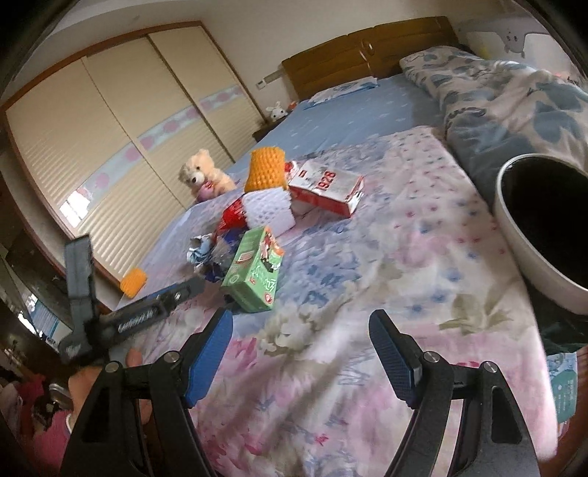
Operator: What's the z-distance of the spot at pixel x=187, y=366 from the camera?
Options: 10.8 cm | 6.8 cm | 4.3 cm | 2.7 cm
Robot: 6.8 cm
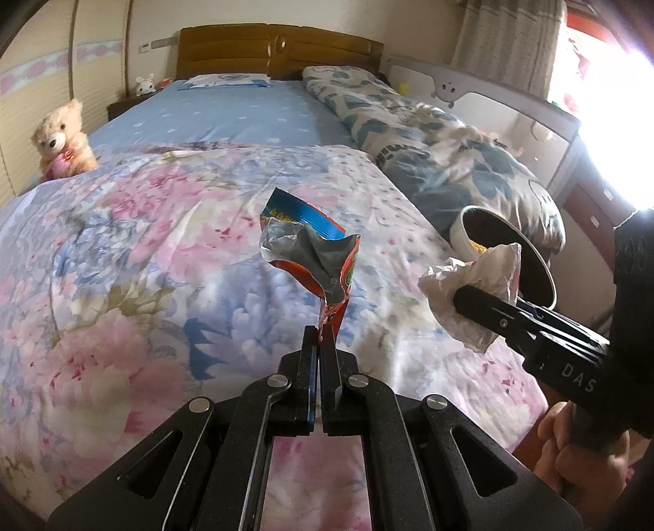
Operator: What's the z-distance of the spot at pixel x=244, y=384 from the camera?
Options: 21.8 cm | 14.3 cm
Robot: 14.3 cm
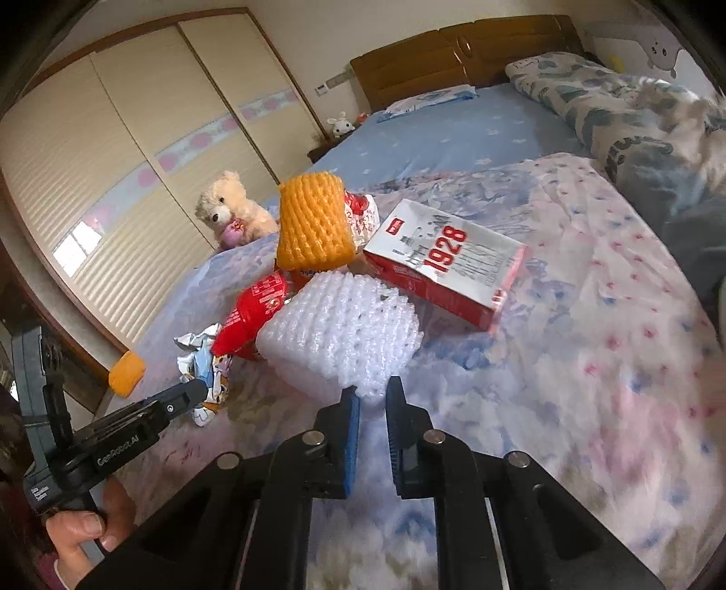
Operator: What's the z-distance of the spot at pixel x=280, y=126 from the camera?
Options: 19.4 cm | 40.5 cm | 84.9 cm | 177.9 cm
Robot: 177.9 cm
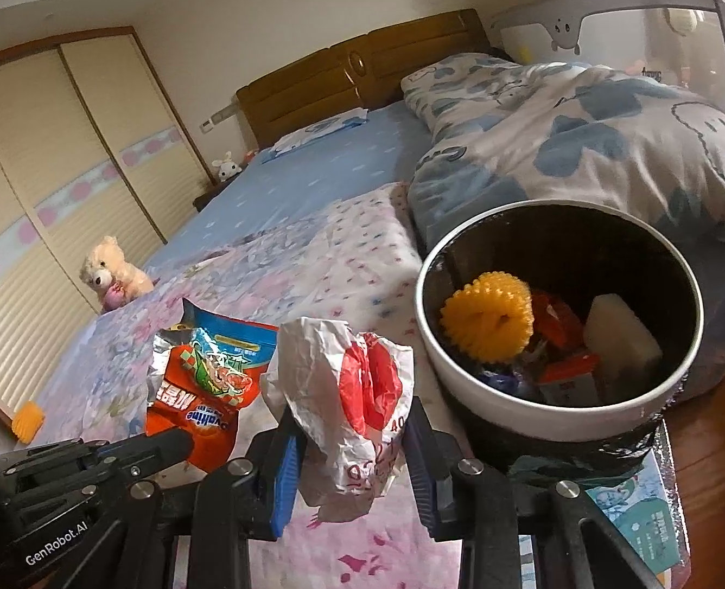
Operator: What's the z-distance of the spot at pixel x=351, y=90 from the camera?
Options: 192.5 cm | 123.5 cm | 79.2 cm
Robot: 192.5 cm
